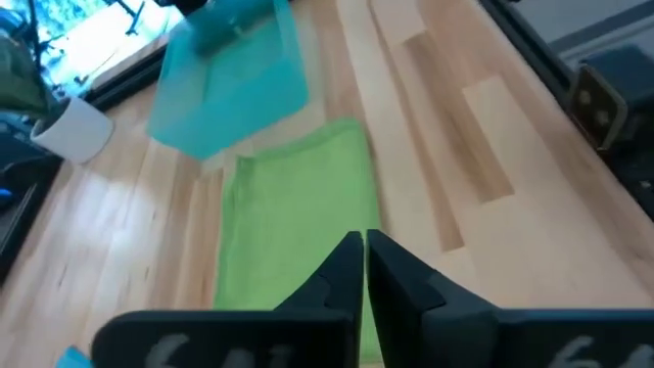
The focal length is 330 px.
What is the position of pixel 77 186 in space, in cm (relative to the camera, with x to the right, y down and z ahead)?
(-41.8, -0.1, 54.2)

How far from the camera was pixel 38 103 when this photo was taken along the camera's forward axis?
1.655 feet

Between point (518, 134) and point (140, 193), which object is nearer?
point (518, 134)

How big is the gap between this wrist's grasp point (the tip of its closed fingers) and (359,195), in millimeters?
175

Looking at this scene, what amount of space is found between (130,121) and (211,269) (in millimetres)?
407

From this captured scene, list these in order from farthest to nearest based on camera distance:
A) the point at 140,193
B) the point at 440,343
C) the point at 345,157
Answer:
the point at 140,193 → the point at 345,157 → the point at 440,343

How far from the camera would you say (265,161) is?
0.36 m

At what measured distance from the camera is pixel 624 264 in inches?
7.22

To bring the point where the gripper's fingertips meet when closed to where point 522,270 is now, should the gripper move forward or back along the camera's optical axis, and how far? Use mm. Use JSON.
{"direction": "forward", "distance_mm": 94}

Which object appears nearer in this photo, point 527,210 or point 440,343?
point 440,343

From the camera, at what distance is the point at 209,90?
1.637 ft

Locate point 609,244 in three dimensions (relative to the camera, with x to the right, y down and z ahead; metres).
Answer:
(0.163, 0.034, 0.191)

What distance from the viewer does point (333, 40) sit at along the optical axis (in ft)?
1.39

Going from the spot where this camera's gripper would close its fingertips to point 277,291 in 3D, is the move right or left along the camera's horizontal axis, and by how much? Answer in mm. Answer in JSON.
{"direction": "left", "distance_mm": 52}

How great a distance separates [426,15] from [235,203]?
0.29 meters

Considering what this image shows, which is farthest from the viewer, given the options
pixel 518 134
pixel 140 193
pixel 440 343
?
pixel 140 193

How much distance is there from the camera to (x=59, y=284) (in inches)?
16.57

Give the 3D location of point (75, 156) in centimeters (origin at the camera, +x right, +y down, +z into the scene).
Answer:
(-43.7, -5.2, 56.2)

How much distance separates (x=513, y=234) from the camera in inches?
8.50

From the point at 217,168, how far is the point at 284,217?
13.9 cm

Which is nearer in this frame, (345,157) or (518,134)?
(518,134)

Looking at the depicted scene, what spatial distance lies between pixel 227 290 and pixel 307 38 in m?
0.34

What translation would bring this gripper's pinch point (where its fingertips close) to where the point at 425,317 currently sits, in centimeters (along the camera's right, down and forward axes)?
(0.6, 0.3, -5.3)

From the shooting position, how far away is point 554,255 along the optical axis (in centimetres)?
20.0

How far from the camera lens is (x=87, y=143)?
554 mm

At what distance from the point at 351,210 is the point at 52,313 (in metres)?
0.40

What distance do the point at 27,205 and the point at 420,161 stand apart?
0.65m
